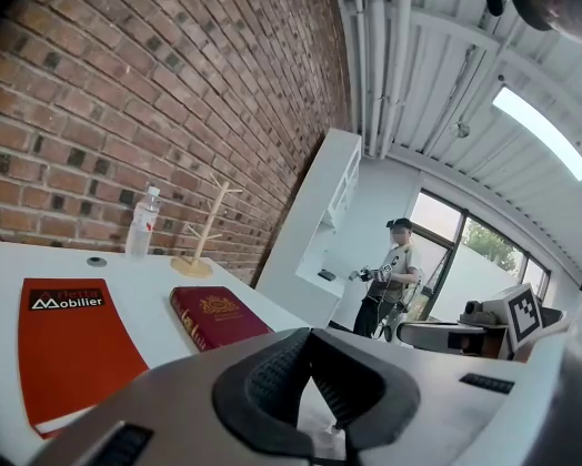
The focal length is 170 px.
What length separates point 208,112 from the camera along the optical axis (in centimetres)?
51.6

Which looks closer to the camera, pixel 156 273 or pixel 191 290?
pixel 191 290

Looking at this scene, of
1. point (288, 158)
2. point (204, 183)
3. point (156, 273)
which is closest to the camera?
point (156, 273)

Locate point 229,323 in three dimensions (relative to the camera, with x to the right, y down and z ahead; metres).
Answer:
(-0.133, 0.186, 0.315)

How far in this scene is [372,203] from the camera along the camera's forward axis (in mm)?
2228

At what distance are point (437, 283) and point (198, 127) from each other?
3155 millimetres

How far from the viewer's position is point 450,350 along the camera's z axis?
11.1 centimetres

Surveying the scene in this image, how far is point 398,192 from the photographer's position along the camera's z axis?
2137 millimetres

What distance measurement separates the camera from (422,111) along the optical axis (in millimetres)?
1384

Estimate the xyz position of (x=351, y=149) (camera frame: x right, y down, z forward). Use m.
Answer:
(0.435, -0.633, 1.144)

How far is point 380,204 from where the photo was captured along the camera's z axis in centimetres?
219.3

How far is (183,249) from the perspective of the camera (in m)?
0.663

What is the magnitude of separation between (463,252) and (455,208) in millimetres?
746

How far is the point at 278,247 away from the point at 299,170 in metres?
0.606

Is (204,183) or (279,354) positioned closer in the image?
(279,354)

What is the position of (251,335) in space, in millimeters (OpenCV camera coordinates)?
(-85, 208, 305)

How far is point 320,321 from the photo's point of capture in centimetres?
105.6

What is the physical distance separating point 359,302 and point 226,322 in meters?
2.220

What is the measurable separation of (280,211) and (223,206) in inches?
21.27

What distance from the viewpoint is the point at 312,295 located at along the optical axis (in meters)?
1.089

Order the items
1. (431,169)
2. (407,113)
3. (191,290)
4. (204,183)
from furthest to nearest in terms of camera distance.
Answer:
(431,169), (407,113), (204,183), (191,290)

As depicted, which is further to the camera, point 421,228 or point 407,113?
point 421,228

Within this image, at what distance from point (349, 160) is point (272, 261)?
36.49 inches
